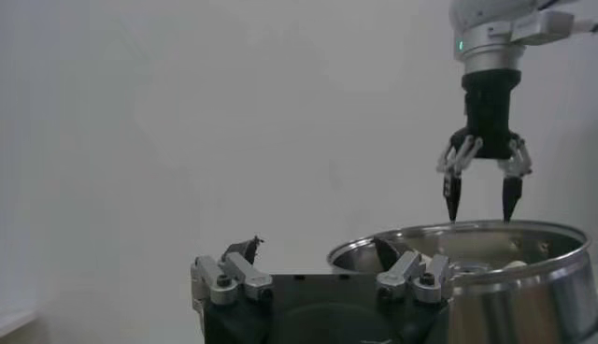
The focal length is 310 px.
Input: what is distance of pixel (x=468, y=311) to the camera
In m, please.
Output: 0.256
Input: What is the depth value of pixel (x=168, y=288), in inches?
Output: 27.1
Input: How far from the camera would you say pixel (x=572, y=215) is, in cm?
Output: 77.3
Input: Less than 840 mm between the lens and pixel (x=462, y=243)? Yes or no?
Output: yes
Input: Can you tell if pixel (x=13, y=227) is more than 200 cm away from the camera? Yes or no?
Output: no
